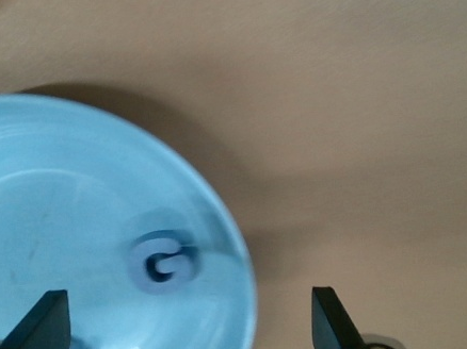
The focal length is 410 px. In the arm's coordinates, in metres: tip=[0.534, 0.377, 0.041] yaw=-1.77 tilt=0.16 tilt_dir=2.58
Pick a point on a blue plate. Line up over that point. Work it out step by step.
Blue plate: pixel (13, 198)
Spot straight below the gripper: (198, 250)
Error right in the picture ≈ -0.089 m
Error up in the picture ≈ 0.026 m
Picture right, in the arm's axes = (cos(yaw), sin(yaw)) = (cos(-1.77), sin(-1.77)) = (-0.198, -0.980)
Picture up, in the arm's axes = (-sin(yaw), cos(yaw)) = (0.980, -0.198)
Move = error right × picture right + error up × picture up = -0.089 × (-0.198, -0.980) + 0.026 × (0.980, -0.198) = (0.043, 0.082) m
Goal = tip + move = (0.534, 0.377) + (0.043, 0.082) = (0.577, 0.459) m
Length of the move = √(0.043² + 0.082²) = 0.093 m
Lined up before moving (within 0.02 m)? 0.093 ≥ 0.02, so no
